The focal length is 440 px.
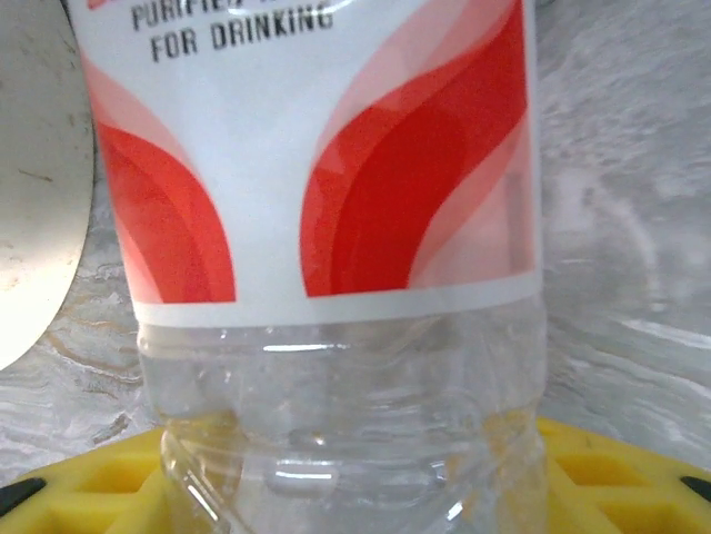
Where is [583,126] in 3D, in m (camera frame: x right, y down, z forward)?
(0.060, -0.038, 0.115)

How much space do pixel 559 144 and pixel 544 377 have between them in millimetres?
65

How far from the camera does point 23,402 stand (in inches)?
7.58

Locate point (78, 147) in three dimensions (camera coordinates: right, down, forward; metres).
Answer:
(-0.099, -0.043, 0.153)

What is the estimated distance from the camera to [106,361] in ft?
0.574

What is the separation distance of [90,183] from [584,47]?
17.0cm

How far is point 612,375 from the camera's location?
0.119 m

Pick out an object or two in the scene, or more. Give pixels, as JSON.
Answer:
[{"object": "red-labelled bottle", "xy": [333, 223]}]

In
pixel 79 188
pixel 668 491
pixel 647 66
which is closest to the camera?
pixel 668 491

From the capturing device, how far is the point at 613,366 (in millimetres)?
119

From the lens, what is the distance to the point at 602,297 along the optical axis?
0.387ft

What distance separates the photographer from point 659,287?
0.114 m

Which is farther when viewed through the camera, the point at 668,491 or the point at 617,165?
the point at 617,165

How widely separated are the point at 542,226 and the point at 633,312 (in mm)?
33

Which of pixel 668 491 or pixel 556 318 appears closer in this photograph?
pixel 668 491

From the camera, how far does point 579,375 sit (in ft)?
0.400

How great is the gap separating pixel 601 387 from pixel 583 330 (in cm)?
1.7

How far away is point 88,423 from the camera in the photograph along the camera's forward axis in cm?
18.2
